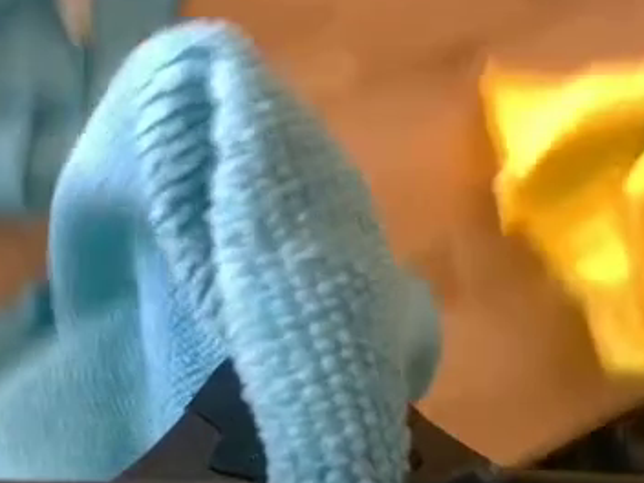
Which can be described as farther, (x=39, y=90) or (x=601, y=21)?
(x=601, y=21)

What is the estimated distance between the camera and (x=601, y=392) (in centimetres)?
35.8

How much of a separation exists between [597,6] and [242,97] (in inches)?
12.35

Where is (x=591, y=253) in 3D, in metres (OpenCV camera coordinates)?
(0.131, 0.006, 0.315)

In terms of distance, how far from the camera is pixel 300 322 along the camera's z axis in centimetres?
7.5

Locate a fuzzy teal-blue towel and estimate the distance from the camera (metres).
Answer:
(244,277), 0.078 metres

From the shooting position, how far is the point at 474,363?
33.2 centimetres

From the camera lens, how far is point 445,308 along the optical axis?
32.5cm

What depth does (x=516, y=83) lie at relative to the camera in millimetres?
327

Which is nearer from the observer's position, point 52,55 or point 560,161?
point 52,55

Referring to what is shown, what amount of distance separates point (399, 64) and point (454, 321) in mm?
135

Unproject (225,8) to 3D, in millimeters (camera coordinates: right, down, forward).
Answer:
(-46, -110, 278)

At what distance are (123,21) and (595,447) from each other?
1.096 feet

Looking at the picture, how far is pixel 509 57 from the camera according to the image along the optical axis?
12.88 inches

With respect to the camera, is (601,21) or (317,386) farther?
(601,21)

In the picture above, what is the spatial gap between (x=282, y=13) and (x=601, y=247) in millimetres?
194

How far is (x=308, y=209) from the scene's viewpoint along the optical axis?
8.3cm

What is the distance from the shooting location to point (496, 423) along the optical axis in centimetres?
33.9
